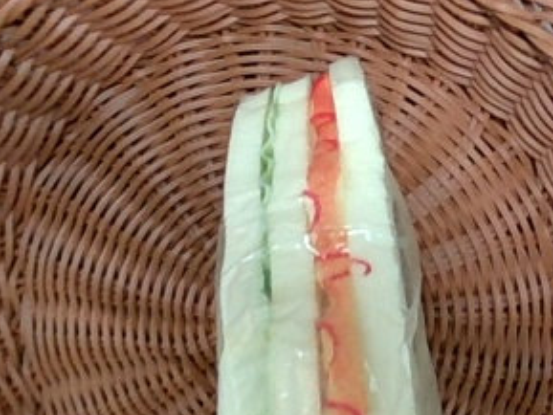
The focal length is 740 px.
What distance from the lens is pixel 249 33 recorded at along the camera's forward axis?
11.02 inches

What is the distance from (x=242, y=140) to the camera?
0.239 m

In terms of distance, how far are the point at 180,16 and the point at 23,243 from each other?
11.1cm

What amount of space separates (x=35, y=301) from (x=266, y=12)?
5.78 inches

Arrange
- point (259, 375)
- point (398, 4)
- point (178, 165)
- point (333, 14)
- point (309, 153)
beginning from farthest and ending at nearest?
point (178, 165) > point (333, 14) > point (398, 4) > point (309, 153) > point (259, 375)

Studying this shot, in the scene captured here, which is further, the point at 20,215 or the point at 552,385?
the point at 20,215

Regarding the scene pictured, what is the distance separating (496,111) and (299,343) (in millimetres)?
126

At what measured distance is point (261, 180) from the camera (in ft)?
0.736

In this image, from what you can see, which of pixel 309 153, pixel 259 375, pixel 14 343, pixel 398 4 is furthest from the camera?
pixel 14 343

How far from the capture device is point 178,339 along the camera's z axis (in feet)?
0.970

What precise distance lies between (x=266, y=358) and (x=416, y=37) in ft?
0.433

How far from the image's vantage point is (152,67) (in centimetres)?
28.8

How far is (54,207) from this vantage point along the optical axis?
30.3cm

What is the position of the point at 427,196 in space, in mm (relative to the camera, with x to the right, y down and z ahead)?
(56, -4, 268)

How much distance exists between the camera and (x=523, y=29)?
21.5cm

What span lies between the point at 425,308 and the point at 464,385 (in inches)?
1.31

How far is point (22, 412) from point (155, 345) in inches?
2.44

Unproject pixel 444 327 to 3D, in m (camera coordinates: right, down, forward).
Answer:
(0.063, 0.045, 0.271)

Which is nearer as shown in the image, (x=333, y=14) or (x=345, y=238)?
(x=345, y=238)

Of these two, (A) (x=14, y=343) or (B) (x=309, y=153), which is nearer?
(B) (x=309, y=153)

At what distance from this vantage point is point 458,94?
0.877 ft

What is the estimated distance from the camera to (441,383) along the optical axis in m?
0.273

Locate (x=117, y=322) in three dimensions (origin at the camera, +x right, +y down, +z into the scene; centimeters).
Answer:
(-6.1, 4.5, 30.1)
